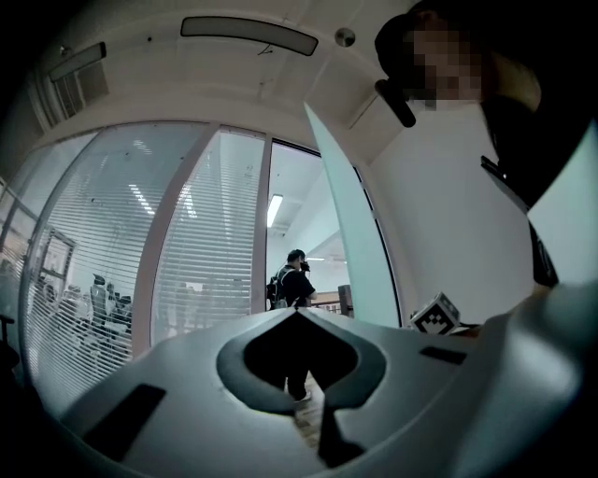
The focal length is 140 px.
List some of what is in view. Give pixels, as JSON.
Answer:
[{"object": "person", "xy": [294, 279]}, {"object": "door", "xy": [350, 244]}]

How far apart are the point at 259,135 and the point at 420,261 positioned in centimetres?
161.9

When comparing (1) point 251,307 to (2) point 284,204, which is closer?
(1) point 251,307

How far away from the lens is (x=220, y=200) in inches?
24.42

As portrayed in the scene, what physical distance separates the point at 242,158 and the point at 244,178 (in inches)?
7.43

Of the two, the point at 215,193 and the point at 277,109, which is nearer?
the point at 215,193

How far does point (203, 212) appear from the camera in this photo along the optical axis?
563 millimetres

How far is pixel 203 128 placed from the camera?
758 millimetres

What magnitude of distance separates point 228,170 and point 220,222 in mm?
346

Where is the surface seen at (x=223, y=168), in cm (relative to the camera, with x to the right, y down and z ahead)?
(-43.1, -40.5, 69.9)

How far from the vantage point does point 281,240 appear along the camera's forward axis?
4308 millimetres

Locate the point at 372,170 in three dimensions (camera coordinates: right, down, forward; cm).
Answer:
(85.8, -81.1, 145.3)

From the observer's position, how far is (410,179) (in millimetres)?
1017

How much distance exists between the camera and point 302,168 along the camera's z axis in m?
2.683

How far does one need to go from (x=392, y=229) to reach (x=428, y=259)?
0.382m

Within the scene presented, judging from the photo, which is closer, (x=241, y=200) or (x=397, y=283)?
(x=241, y=200)

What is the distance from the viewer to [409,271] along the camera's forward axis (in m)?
0.963

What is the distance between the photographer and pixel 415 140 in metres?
0.924
